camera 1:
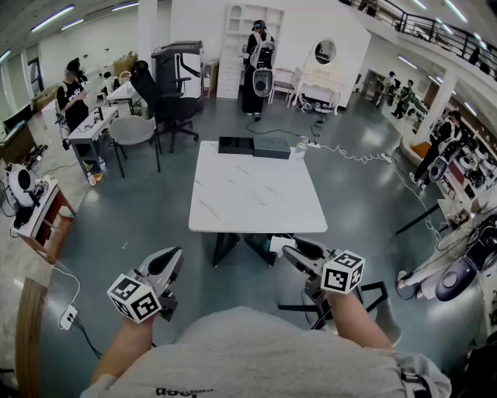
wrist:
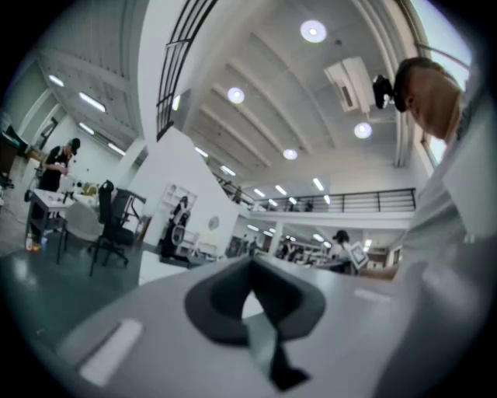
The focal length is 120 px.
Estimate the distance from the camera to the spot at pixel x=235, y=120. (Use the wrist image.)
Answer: approximately 5.42 m
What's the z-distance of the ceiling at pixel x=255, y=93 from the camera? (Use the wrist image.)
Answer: approximately 3.89 m
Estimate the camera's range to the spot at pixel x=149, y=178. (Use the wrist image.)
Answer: approximately 2.88 m
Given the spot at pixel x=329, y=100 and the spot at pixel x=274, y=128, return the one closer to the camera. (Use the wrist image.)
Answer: the spot at pixel x=329, y=100
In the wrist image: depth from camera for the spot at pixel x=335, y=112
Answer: approximately 3.17 m
